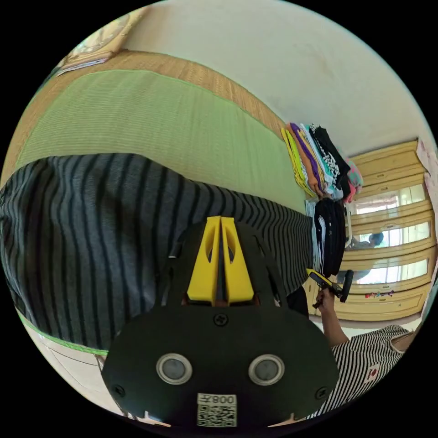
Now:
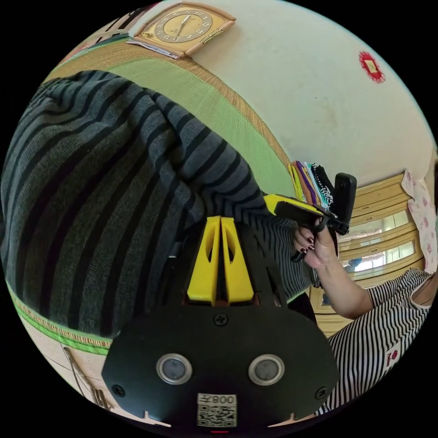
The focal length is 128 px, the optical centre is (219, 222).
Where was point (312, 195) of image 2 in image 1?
[313, 165]
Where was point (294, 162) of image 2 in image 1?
[289, 125]
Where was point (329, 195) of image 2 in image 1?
[334, 164]
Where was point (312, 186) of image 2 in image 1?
[313, 154]
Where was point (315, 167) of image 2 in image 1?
[313, 129]
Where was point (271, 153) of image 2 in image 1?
[246, 119]
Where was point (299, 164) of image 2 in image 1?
[294, 127]
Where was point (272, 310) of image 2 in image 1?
on the gripper
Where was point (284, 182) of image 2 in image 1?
[272, 153]
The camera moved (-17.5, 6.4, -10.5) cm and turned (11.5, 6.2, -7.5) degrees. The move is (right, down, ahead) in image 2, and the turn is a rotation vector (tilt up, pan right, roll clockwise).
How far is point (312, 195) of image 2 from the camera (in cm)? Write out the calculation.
Match in image 1: (313, 165)
Lens distortion: too large to triangulate
Depth by eye ~ 72.6 cm
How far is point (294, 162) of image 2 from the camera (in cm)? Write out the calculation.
Match in image 1: (289, 125)
Lens distortion: too large to triangulate
Depth by eye ~ 86.7 cm
